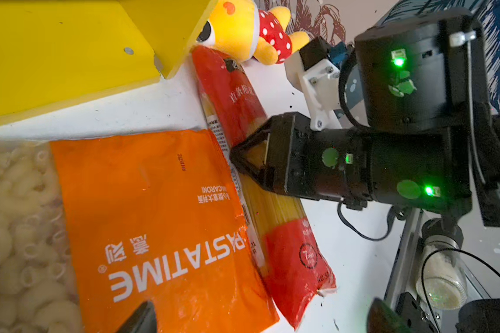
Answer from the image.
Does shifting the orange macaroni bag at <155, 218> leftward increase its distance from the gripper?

Yes

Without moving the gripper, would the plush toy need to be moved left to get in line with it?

No

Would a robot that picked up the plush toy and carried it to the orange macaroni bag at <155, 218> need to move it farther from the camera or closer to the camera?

Closer

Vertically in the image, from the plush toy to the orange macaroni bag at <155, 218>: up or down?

Down

